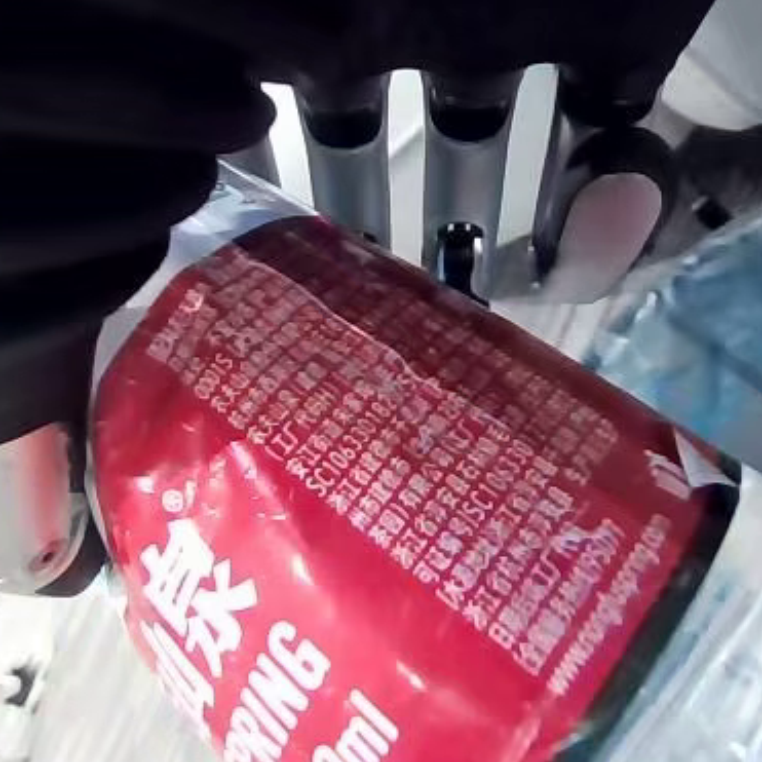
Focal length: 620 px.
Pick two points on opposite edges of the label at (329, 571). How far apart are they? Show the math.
True size ≈ 6.5 cm
Edge pixels: (218, 748), (491, 313)
Size in the image = √((491 - 218)² + (748 - 313)²) = 514 px
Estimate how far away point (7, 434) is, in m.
0.074
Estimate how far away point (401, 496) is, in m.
0.070
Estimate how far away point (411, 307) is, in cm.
7.6
